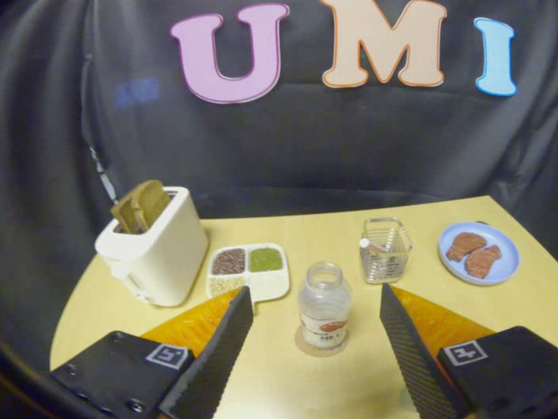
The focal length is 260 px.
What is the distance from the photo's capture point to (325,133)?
63.2 centimetres

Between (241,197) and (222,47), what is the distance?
0.48 meters

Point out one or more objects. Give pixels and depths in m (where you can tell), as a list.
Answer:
- blue plate (478,252): 0.408 m
- round cork coaster (321,349): 0.326 m
- yellow table (537,307)
- white toaster (152,252): 0.350 m
- clear square glass cup (385,250)
- small clear bottle (324,307)

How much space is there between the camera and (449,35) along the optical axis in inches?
16.47

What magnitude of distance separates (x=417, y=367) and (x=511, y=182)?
976mm

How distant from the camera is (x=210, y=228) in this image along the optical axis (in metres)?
0.62

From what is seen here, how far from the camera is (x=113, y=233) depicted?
0.37m

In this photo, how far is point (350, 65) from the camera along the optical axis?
510mm

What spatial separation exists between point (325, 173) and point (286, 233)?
0.24 meters

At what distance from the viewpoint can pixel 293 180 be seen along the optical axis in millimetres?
720

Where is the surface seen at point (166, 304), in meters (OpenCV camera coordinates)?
(-0.202, 0.190, 0.392)

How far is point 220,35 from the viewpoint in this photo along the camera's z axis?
483 mm

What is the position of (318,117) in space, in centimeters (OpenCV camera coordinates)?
(9.3, -26.4, 60.7)

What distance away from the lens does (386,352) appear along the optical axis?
30.7 cm

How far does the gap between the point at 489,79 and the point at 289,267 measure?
32.05 inches

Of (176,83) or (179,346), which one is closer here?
(179,346)

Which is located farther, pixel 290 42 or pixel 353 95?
pixel 353 95

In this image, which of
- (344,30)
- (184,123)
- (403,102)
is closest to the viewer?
(344,30)
